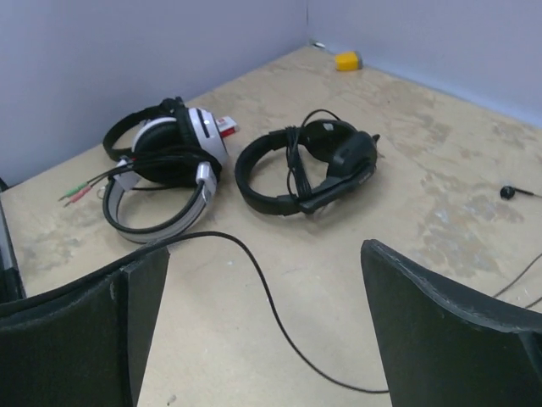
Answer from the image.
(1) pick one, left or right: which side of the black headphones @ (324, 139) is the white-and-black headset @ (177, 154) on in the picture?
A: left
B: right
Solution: A
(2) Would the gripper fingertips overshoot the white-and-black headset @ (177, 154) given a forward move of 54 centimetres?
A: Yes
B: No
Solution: A
